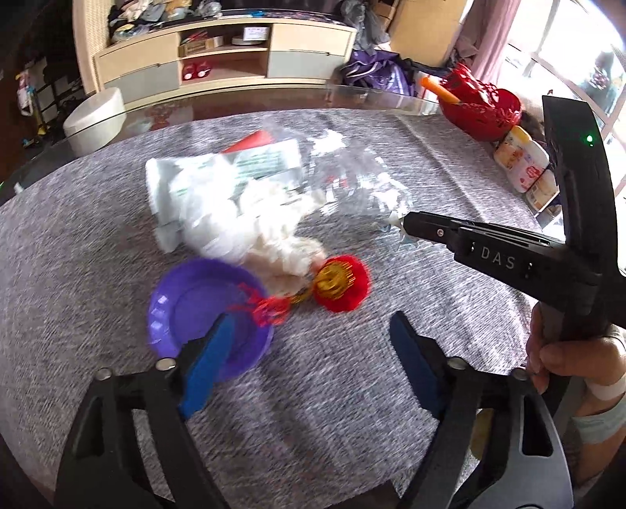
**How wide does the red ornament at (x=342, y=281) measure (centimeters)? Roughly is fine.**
Approximately 3 cm.

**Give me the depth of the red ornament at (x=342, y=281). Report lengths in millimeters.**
Maybe 140 mm.

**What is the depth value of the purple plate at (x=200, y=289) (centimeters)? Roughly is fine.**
14 cm from the camera.

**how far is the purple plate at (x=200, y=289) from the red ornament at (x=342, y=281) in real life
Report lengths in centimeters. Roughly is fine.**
About 9 cm apart.

